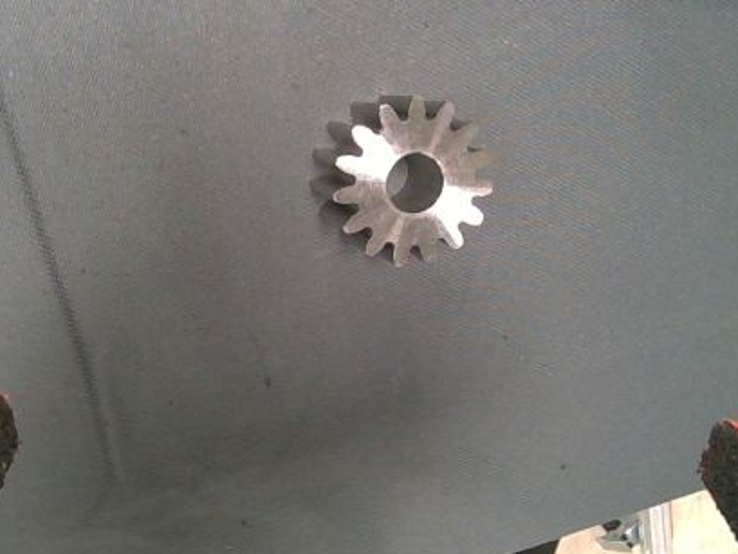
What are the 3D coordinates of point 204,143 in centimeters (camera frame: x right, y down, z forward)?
(-4.1, -3.3, 17.2)

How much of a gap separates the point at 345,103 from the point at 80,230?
0.074 meters

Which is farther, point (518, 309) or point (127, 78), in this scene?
point (518, 309)

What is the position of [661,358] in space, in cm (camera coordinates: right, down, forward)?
(9.1, 2.6, 23.1)

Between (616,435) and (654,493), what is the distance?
1.10 inches

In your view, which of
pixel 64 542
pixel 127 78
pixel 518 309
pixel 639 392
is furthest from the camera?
pixel 639 392

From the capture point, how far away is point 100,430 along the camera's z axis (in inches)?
7.07

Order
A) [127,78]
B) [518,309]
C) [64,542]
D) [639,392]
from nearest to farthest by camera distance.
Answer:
[127,78]
[64,542]
[518,309]
[639,392]

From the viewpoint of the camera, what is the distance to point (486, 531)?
0.739 feet

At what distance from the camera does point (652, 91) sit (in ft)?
0.684

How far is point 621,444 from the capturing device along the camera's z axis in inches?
9.21

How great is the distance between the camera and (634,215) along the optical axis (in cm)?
21.6

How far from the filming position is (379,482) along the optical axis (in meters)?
0.210

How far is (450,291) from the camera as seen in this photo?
7.99 inches

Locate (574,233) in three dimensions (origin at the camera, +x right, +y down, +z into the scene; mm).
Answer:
(59, -13, 211)

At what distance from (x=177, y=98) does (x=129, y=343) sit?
0.064 metres

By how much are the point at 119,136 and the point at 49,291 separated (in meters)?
0.043

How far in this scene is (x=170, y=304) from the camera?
0.178m

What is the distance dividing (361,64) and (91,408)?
0.373 ft

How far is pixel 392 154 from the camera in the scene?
0.539 feet

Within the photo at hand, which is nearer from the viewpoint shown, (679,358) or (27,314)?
(27,314)

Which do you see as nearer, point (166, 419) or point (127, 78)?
point (127, 78)

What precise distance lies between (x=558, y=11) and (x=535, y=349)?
96 millimetres
